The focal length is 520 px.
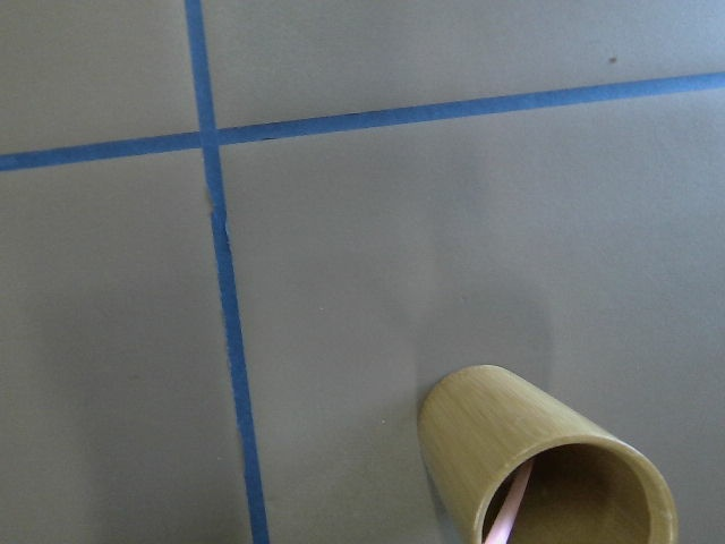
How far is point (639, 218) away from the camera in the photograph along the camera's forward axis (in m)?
0.337

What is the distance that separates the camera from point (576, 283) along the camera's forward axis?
335 mm

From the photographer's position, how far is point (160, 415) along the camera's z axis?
0.318 m

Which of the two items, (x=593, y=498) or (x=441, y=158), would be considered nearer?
(x=593, y=498)

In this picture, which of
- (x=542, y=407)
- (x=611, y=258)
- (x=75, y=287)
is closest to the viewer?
(x=542, y=407)

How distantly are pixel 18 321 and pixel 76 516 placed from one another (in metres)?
0.123

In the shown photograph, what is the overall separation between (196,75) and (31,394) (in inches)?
8.52

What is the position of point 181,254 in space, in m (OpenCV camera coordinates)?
(-0.110, -0.010, 0.318)

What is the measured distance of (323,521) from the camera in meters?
0.326

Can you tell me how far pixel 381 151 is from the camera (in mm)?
326

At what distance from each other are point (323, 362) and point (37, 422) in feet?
0.572

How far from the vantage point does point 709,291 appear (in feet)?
1.117

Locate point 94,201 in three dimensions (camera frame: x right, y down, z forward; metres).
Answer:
(-0.162, -0.042, 0.314)

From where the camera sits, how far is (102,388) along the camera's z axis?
1.036 feet

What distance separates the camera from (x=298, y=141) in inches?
12.68

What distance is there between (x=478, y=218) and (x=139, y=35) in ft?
0.769

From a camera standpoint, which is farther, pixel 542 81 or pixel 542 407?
pixel 542 81

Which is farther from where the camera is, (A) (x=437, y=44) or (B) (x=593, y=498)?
(A) (x=437, y=44)

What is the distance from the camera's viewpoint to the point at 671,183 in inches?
13.31

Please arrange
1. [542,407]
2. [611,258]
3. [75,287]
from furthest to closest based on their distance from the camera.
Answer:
[611,258], [75,287], [542,407]

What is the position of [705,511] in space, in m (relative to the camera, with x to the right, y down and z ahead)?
(0.224, 0.158, 0.341)

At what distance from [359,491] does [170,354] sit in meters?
0.144

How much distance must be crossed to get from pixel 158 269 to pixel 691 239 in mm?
338
